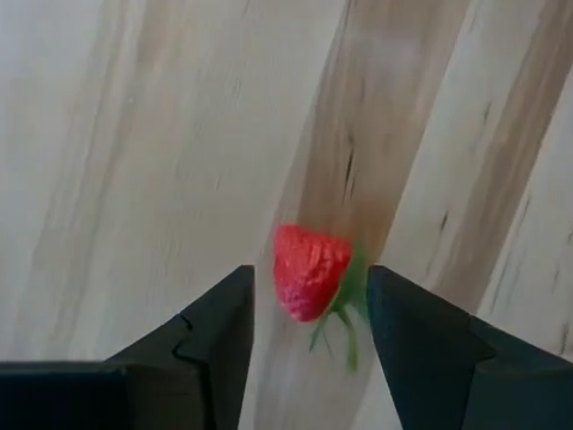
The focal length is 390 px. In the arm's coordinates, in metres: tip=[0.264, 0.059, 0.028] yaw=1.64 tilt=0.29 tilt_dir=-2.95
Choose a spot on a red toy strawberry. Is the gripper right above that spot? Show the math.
Red toy strawberry: at (319, 270)
Spot straight below the gripper: (315, 267)
Error right in the image ≈ 0.001 m
Error up in the image ≈ -0.001 m
Image right, in the arm's axes = (cos(yaw), sin(yaw)) = (cos(1.64), sin(1.64)) = (-0.069, 0.998)
Image up, in the arm's axes = (-sin(yaw), cos(yaw)) = (-0.998, -0.069)
Move = error right × image right + error up × image up = 0.001 × (-0.069, 0.998) + (-0.001) × (-0.998, -0.069) = (0.001, 0.001) m
Goal = tip + move = (0.264, 0.059) + (0.001, 0.001) = (0.265, 0.060) m
Length of the move = √(0.001² + 0.001²) = 0.001 m
Lined up (within 0.02 m)? 0.001 < 0.02, so yes
